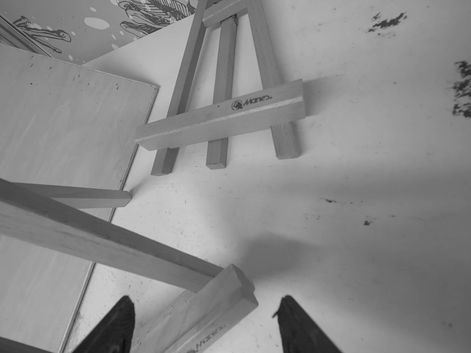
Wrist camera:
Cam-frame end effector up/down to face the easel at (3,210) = up
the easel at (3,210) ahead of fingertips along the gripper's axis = 1.1 cm
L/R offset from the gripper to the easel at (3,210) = 8.5 cm to the left
